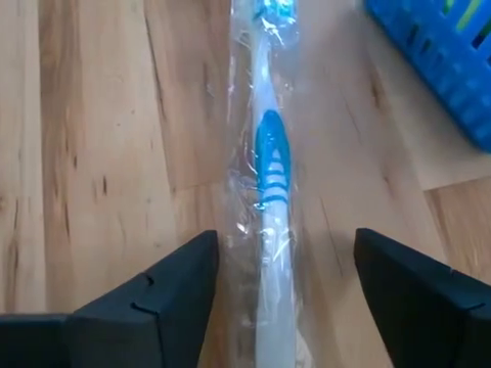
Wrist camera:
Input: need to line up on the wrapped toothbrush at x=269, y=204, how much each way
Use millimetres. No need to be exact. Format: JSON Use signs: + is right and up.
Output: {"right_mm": -8, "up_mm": 15}
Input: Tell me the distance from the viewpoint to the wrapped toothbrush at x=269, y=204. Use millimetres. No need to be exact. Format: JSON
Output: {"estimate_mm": 99}
